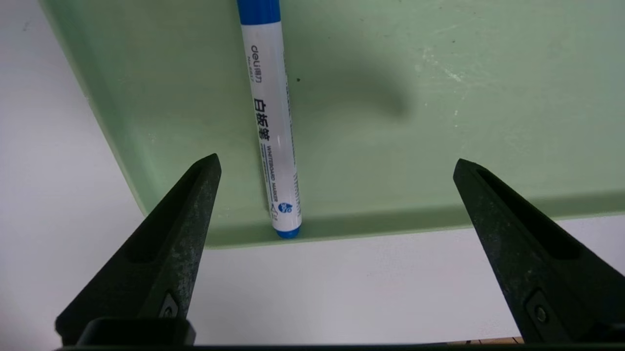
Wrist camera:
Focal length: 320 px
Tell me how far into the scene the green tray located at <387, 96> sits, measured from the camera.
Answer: Estimated at 14.5 centimeters.
